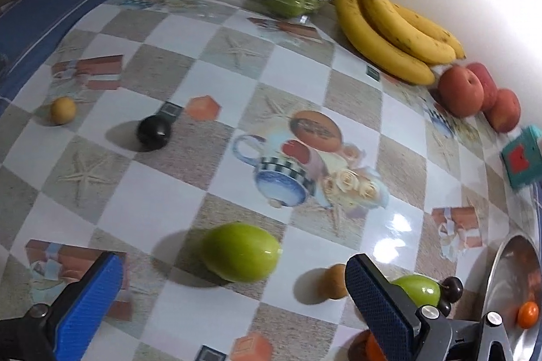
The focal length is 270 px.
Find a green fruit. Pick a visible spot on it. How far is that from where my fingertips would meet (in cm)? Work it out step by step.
Where the fingertips would meet: at (231, 245), depth ~ 13.1 cm
Green fruit: at (241, 252), depth ~ 15.4 cm
Forward = object depth - fingertip depth = 15.4 - 13.1 = 2.3 cm
Right of the fingertips ~ 0.6 cm
Down from the fingertips ~ 1.1 cm
Straight-line distance = sqrt(forward**2 + right**2 + down**2) = sqrt(2.3**2 + 0.6**2 + 1.1**2) = 2.6 cm
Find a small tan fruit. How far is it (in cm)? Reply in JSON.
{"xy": [334, 281], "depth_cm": 16.5}
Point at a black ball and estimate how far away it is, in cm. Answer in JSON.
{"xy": [154, 133], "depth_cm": 19.6}
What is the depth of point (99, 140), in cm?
21.0
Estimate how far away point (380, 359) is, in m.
0.14
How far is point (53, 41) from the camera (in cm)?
25.8
